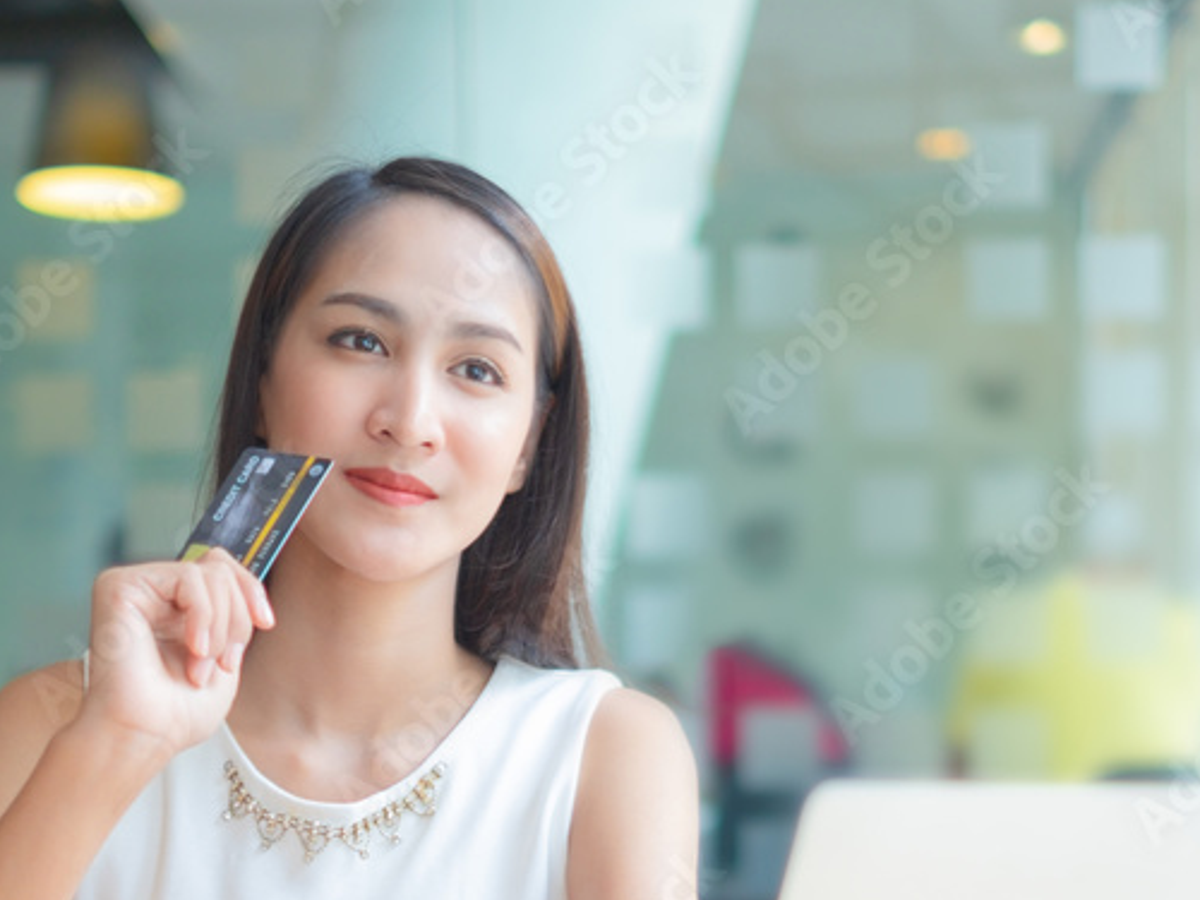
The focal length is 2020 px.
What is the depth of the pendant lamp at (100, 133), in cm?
320.7
